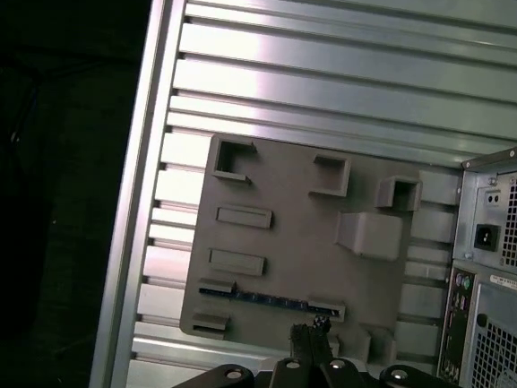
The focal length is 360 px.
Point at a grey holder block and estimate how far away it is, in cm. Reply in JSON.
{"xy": [369, 234], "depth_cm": 22.4}
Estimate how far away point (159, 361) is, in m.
0.364
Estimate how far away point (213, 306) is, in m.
0.357
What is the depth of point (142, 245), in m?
0.366
